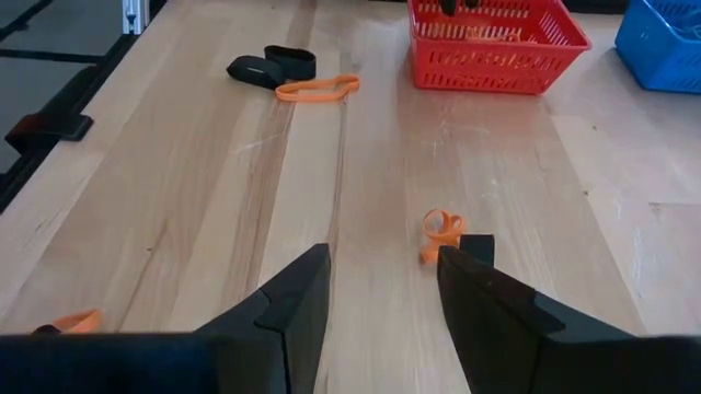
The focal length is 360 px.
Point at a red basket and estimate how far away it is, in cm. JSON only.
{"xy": [500, 48], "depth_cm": 29.9}
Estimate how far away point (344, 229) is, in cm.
24.4
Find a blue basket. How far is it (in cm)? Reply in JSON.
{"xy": [658, 47], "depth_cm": 33.2}
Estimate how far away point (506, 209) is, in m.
0.26
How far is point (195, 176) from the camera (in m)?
0.27
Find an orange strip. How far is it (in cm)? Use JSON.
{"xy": [288, 91], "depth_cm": 32.7}
